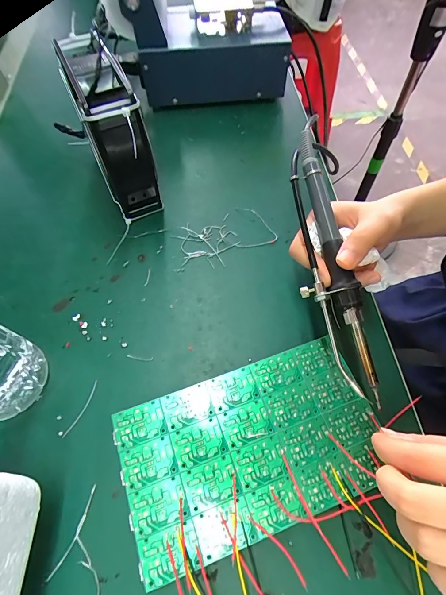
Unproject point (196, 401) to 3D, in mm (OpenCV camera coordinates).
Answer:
(-19, 75, 238)

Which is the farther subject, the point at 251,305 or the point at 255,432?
the point at 251,305

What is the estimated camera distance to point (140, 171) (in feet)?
1.057

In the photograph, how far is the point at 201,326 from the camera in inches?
11.08

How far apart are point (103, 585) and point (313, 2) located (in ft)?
4.497

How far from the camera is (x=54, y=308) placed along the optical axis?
0.968ft

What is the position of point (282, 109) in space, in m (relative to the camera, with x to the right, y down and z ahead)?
(0.077, -0.245, 0.428)

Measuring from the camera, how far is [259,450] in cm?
22.2

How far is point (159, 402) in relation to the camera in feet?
0.778

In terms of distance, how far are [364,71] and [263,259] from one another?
2.089m

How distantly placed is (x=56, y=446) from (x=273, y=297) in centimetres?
20.7

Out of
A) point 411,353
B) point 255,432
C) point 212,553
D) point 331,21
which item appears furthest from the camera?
point 331,21

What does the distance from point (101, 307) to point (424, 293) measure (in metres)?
0.406

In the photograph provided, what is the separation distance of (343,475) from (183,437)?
0.353 ft

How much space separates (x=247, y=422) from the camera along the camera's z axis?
0.756 feet

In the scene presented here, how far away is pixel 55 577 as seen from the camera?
0.199 metres

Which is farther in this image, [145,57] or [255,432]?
[145,57]

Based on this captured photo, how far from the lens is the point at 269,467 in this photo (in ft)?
0.712

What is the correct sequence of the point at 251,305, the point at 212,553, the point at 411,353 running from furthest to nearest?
the point at 411,353, the point at 251,305, the point at 212,553

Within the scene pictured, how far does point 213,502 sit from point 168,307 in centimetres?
15.3

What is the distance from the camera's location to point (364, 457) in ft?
0.720

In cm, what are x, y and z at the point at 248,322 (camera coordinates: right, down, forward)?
(2.2, 2.2, 28.7)

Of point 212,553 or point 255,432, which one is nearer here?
point 212,553
